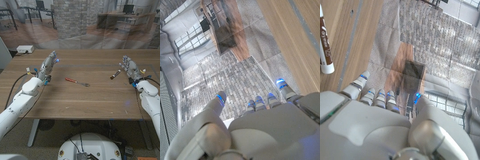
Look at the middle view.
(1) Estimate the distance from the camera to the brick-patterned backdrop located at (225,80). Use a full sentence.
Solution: From where the picture was taken, the brick-patterned backdrop located at (225,80) is about 623 millimetres away.
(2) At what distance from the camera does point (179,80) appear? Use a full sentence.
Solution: The estimated depth of point (179,80) from the camera is 723 millimetres.
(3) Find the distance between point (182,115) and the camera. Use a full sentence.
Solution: Relative to the camera, point (182,115) sits at a depth of 693 millimetres.
